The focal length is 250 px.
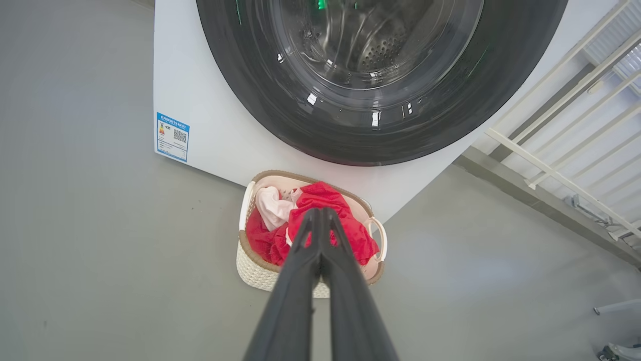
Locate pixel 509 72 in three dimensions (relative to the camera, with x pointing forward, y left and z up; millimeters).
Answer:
(351, -284, 150)

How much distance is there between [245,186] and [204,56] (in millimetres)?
297

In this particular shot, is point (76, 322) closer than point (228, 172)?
Yes

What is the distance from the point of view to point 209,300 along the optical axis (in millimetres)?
419

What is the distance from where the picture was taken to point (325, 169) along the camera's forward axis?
1.822ft

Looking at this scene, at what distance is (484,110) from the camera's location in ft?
1.269

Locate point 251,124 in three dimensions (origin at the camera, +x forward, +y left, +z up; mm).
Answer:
(516, 142, 105)

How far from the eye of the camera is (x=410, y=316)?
23.32 inches

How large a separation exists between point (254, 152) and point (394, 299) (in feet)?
1.631

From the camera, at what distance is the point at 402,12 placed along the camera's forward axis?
39.9 centimetres

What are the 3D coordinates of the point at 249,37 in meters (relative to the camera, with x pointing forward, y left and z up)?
(0.387, 0.112, 0.218)

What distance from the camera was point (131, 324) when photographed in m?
0.348

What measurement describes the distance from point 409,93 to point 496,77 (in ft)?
0.427

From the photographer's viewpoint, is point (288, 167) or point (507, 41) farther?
point (288, 167)

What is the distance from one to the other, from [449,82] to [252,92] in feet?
1.122

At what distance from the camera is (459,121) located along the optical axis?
406 millimetres

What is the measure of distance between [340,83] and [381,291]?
498 millimetres

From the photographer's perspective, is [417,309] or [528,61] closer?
[528,61]

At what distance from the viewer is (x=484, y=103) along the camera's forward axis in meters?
0.382

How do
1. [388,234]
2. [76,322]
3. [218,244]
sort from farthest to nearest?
[388,234] → [218,244] → [76,322]

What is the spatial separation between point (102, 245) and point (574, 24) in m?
0.797

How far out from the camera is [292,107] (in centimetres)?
44.3

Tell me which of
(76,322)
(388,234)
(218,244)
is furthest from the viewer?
(388,234)
